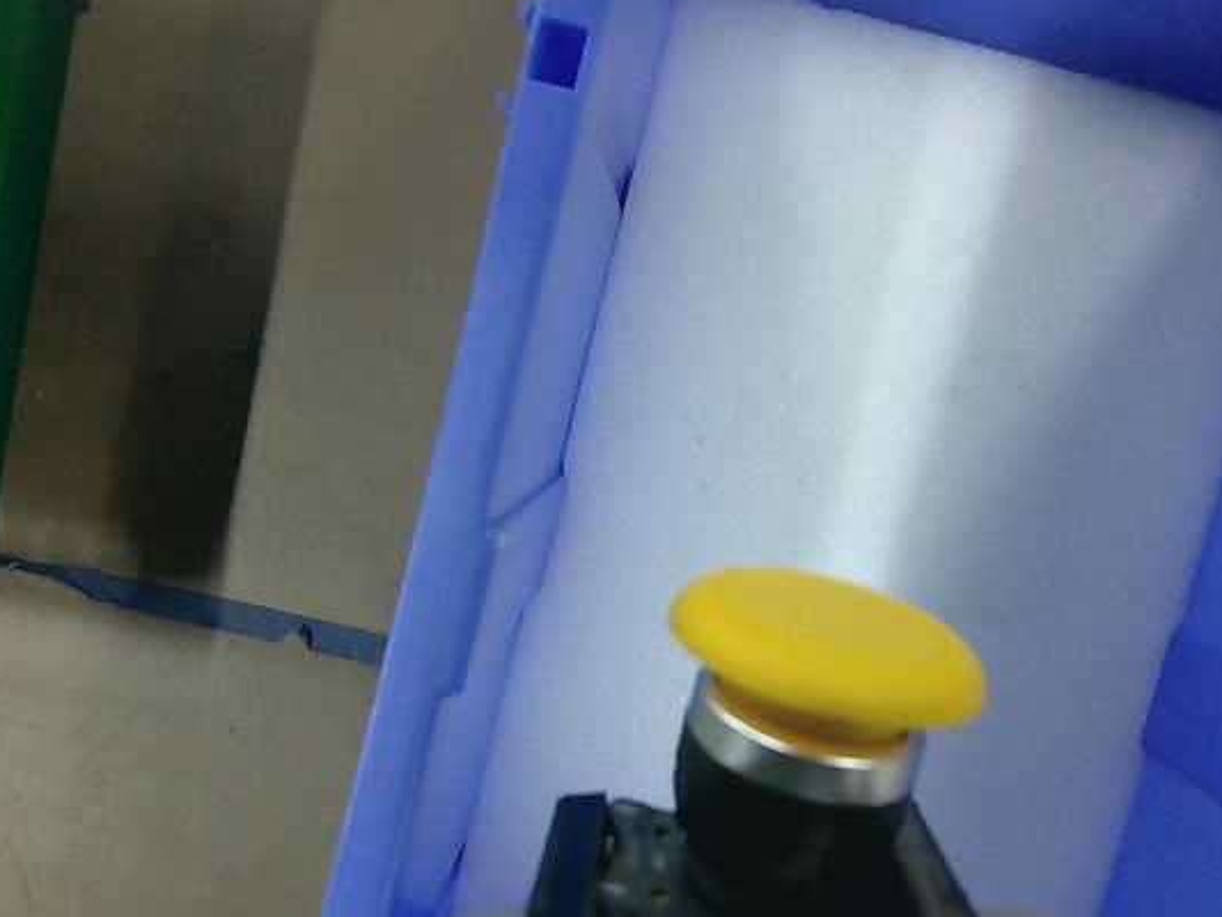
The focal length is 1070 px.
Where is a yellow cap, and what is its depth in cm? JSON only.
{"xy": [831, 665], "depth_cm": 13.4}
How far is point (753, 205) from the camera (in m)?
0.28
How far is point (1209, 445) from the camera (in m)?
0.29
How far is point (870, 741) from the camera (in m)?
0.14
